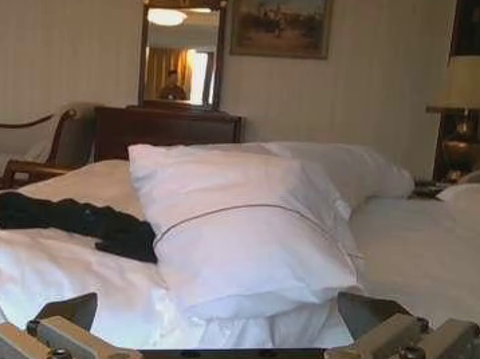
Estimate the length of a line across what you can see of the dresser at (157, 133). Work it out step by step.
Real size: about 111.2 cm
Edges: (95, 133), (240, 133)
Size in pixels = 240 - 95 = 145 px
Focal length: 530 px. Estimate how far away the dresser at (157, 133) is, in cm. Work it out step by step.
Depth = focal length * real size / size in pixels = 530 * 111.2 / 145 = 406.5 cm
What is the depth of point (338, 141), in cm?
420.0
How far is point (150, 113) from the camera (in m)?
3.980
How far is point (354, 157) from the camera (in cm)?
183.3
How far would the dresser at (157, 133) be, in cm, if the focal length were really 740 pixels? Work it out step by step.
Depth = focal length * real size / size in pixels = 740 * 111.2 / 145 = 567.5 cm
